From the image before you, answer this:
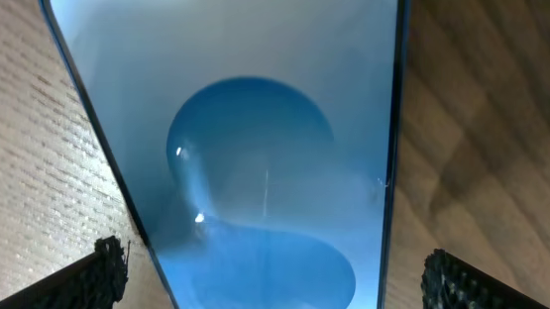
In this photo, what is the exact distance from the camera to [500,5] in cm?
7.9

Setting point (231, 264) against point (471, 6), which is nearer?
point (471, 6)

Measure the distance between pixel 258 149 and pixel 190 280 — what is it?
0.057 m

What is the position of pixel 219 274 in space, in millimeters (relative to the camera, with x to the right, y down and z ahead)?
(-19, 40, 107)

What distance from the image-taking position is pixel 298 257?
0.341ft

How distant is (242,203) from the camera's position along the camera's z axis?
9.3 centimetres

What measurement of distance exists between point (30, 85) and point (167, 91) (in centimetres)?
3.9

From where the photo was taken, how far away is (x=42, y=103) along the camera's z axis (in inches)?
3.40

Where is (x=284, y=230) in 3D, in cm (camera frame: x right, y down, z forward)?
(0.3, 2.3, 9.8)

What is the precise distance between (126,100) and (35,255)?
76 millimetres

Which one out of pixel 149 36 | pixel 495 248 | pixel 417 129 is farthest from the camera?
pixel 495 248

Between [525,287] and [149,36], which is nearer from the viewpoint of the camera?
[149,36]

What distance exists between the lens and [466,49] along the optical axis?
0.083m

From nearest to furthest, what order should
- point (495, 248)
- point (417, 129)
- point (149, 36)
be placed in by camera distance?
point (149, 36), point (417, 129), point (495, 248)

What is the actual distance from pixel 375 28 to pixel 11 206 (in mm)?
121

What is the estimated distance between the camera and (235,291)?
0.111 m

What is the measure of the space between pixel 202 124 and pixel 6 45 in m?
0.052

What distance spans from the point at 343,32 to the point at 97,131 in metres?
0.070

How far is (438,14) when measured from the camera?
79 millimetres

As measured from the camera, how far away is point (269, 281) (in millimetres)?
109

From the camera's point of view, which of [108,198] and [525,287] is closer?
[108,198]

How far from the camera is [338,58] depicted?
76 millimetres

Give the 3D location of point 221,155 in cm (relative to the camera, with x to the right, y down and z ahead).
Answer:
(-1.4, 0.0, 8.6)
